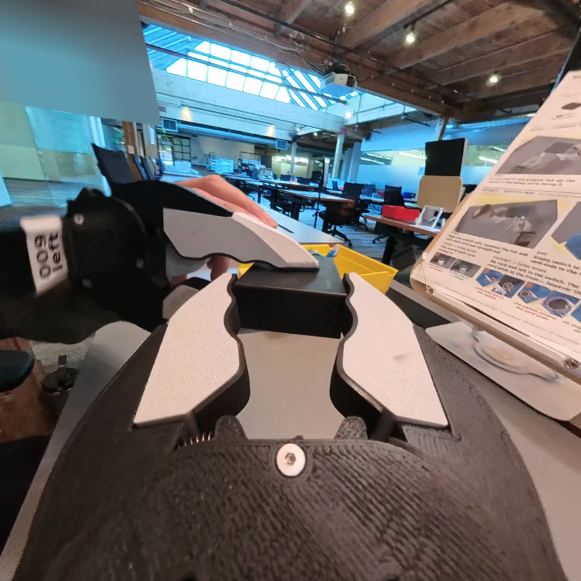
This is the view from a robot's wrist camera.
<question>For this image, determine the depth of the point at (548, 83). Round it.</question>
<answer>~448 cm</answer>
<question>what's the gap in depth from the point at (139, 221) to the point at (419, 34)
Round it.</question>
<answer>~398 cm</answer>
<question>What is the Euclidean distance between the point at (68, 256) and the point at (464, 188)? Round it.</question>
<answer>~335 cm</answer>
